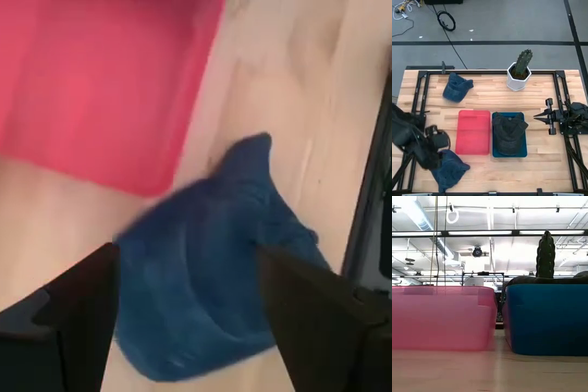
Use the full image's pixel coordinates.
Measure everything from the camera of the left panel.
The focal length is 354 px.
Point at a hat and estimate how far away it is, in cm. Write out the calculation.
Pixel: (216, 271)
Edges: (172, 195), (249, 357)
Apparent size = √((249 − 172)² + (357 − 195)²) = 179 px
Actual size ≈ 15.6 cm
Distance = focal length × actual size / apparent size = 354 × 15.6 / 179 = 30.9 cm
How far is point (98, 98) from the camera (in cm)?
33.1
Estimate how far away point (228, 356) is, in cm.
29.9
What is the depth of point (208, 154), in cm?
34.2
